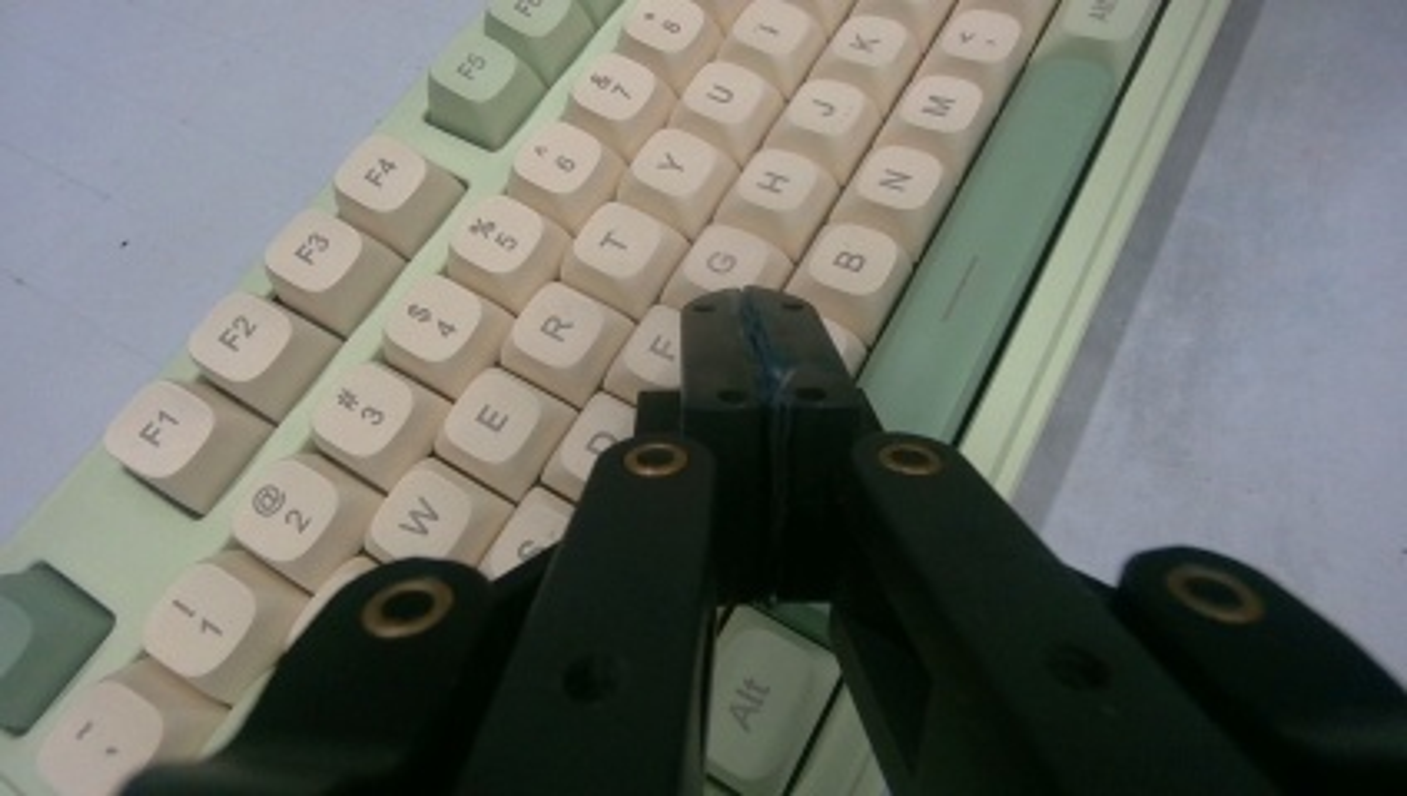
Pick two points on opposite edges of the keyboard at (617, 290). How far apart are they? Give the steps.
Real span ≈ 21.4 cm
Endpoints: (73, 473), (1184, 101)
Apparent span = √((1184 − 73)² + (473 − 101)²) = 1172 px
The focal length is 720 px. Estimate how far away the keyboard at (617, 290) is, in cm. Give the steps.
Depth = focal length × real span ÷ apparent span = 720 × 21.4 ÷ 1172 = 13.1 cm
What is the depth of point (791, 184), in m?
0.128
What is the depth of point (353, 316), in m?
0.129
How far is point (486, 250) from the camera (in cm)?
12.5
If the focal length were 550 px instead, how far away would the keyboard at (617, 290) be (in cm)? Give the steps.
Depth = focal length × real span ÷ apparent span = 550 × 21.4 ÷ 1172 = 10.0 cm
